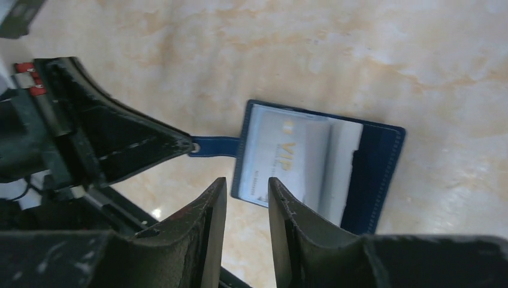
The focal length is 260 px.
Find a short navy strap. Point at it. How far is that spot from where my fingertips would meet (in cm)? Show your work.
Where the fingertips would meet: pixel (247, 181), depth ≈ 14.9 cm
Short navy strap: pixel (221, 145), depth ≈ 27.1 cm
Ahead = object depth − fingertip depth = 27.1 − 14.9 = 12.2 cm
Right of the fingertips ≈ -3.0 cm
Down from the fingertips ≈ -2.1 cm
Straight-line distance = √(ahead² + right² + down²) = √(12.2² + (-3.0)² + (-2.1)²) = 12.7 cm
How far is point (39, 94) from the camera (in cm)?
16.6
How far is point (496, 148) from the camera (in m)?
0.185
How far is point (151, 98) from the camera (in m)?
0.335
